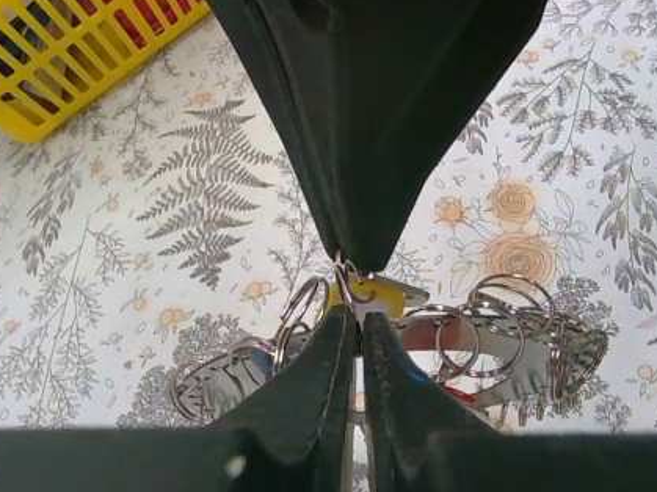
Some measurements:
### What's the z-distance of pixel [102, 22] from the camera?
The camera is 46.6 cm from pixel [102, 22].

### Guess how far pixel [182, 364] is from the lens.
The depth is 38.3 cm.

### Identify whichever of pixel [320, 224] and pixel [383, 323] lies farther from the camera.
Pixel [320, 224] lies farther out.

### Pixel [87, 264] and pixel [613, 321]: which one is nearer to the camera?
That would be pixel [613, 321].

